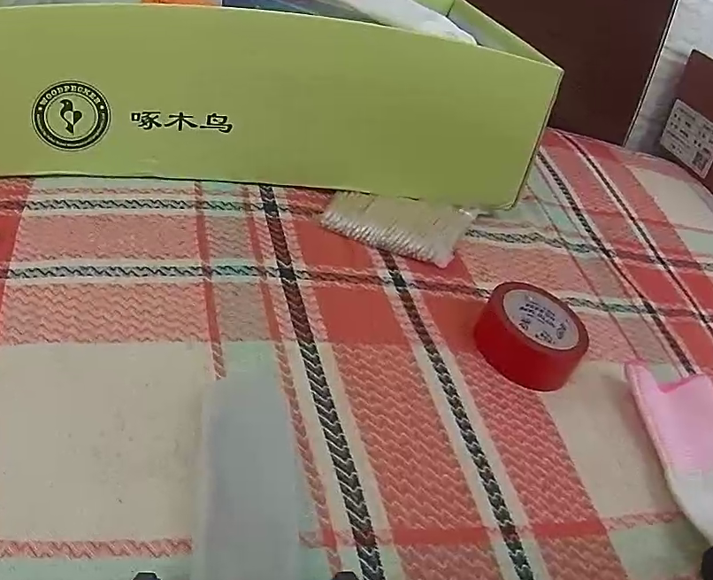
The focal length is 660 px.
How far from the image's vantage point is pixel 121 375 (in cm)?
20.6

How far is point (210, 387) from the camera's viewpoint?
211mm

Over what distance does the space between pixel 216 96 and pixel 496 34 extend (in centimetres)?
17.9

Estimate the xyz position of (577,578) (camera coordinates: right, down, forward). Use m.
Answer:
(0.074, 0.087, 0.188)

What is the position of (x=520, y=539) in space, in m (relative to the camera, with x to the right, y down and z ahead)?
(0.055, 0.077, 0.195)

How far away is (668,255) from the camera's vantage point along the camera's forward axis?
404mm

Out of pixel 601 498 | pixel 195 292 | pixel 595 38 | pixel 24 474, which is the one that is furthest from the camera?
pixel 595 38

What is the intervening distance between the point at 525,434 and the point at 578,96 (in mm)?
393

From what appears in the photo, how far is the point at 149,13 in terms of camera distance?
0.253m

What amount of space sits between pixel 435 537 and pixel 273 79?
20.4 cm

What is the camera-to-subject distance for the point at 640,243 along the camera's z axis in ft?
1.320

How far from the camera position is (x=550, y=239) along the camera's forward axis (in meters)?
0.364

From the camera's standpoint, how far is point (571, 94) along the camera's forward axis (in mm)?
526

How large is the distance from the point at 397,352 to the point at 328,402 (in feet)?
0.136

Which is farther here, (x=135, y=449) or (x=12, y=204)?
(x=12, y=204)

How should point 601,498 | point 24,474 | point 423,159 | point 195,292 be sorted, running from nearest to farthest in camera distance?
point 24,474 → point 601,498 → point 195,292 → point 423,159

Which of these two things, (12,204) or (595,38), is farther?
(595,38)

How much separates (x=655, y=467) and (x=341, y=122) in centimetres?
20.4

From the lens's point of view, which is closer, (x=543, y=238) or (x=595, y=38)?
(x=543, y=238)

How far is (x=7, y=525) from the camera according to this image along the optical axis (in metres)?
0.153

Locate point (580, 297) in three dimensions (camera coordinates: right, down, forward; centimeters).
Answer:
(11.5, 0.0, 32.6)

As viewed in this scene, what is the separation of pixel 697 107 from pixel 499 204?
1.086 feet

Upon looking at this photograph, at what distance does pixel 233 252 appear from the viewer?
271 mm
